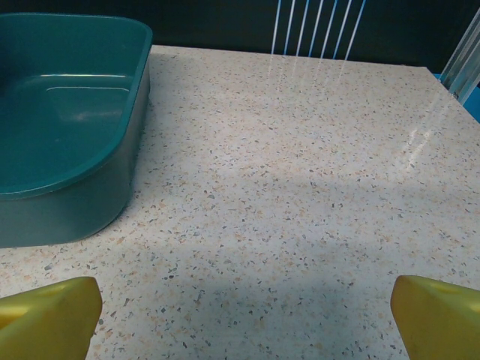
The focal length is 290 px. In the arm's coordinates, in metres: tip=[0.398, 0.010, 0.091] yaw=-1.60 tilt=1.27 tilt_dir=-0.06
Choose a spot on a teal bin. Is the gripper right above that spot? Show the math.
Teal bin: at (76, 79)
Spot straight below the gripper: below the image
Gap right in the image ≈ -0.177 m
Gap up in the image ≈ 0.266 m
Image right, in the arm's axes = (cos(yaw), sin(yaw)) = (cos(-1.60), sin(-1.60)) = (-0.029, -1.000)
Image up, in the arm's axes = (-sin(yaw), cos(yaw)) = (1.000, -0.029)
Move = gap right × image right + gap up × image up = -0.177 × (-0.029, -1.000) + 0.266 × (1.000, -0.029) = (0.271, 0.169) m
Target = tip + move = (0.398, 0.010) + (0.271, 0.169) = (0.669, 0.179) m
Length of the move = √(0.271² + 0.169²) = 0.319 m
Lined up (within 0.02 m)? 0.319 ≥ 0.02, so no
